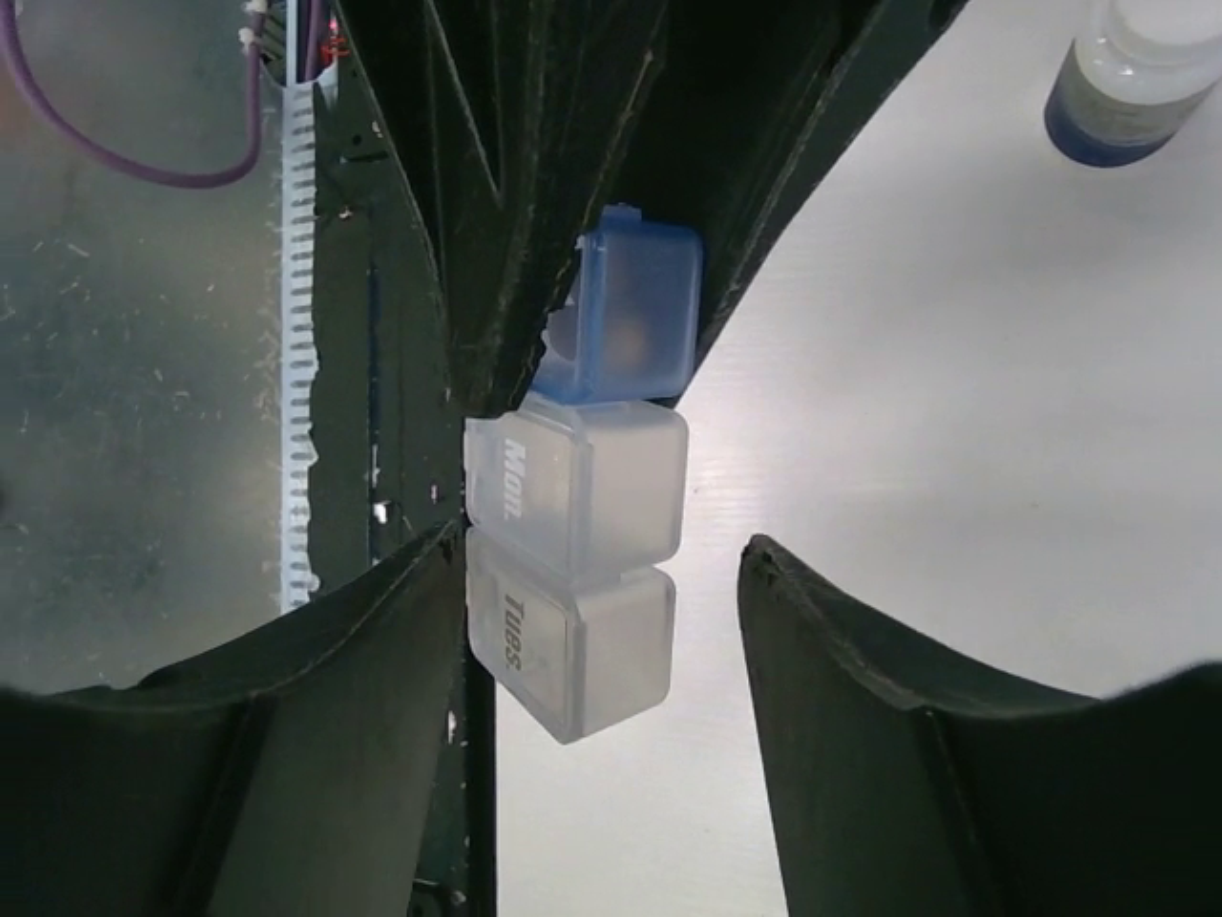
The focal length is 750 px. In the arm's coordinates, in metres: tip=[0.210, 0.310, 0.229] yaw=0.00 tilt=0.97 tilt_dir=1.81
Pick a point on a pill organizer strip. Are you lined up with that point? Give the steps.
Pill organizer strip: pixel (571, 554)
Where the gripper would land, going straight down: (599, 548)
Gap right in the picture ~ 0.009 m (measured in the arm's xy plane; from this camera angle, the point appears left of the landing spot)
Gap up in the picture ~ 0.001 m
Picture right, in the arm's axes = (cos(yaw), sin(yaw)) = (cos(0.00), sin(0.00)) = (1.000, 0.000)
Picture up, in the arm's axes = (-sin(yaw), cos(yaw)) = (0.000, 1.000)
Move = gap right * picture right + gap up * picture up = 0.009 * (1.000, 0.000) + 0.001 * (0.000, 1.000) = (0.009, 0.001) m
New position = tip + move = (0.210, 0.310) + (0.009, 0.001) = (0.219, 0.311) m
Distance to move = sqrt(0.009**2 + 0.001**2) = 0.009 m
Lined up (within 0.02 m)? 0.009 < 0.02, so yes
